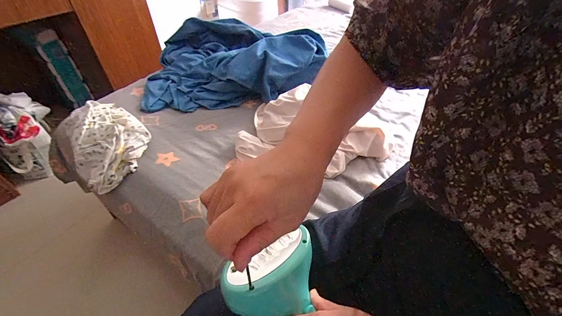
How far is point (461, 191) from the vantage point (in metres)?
0.206

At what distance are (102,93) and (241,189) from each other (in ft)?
5.384

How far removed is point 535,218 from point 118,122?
73.9 cm

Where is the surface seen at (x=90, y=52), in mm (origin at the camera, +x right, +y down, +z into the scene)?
(-913, -507, 1263)

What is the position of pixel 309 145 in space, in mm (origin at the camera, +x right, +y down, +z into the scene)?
(26, -12, 237)

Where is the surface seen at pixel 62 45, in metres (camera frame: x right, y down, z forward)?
(-0.979, -0.502, 1.183)

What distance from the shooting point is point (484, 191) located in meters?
0.189

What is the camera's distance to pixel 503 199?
17.4 cm

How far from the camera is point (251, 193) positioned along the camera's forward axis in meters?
0.194

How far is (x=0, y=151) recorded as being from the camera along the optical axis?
1.030 metres

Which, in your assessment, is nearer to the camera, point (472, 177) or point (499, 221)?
point (499, 221)

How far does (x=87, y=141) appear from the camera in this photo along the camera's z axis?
0.586m

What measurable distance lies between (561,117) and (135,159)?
643 millimetres

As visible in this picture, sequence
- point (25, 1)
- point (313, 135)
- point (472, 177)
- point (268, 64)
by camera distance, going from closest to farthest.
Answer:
point (472, 177) → point (313, 135) → point (268, 64) → point (25, 1)

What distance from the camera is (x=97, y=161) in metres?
0.569

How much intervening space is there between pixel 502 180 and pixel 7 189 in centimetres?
156.2

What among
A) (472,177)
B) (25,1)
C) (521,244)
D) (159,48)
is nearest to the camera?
(521,244)

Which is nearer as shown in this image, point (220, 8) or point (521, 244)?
point (521, 244)

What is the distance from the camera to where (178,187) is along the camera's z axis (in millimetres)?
549

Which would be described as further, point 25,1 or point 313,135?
point 25,1

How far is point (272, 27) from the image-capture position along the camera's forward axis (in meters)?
1.190

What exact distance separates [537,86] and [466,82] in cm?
3.5

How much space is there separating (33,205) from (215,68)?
3.578 feet
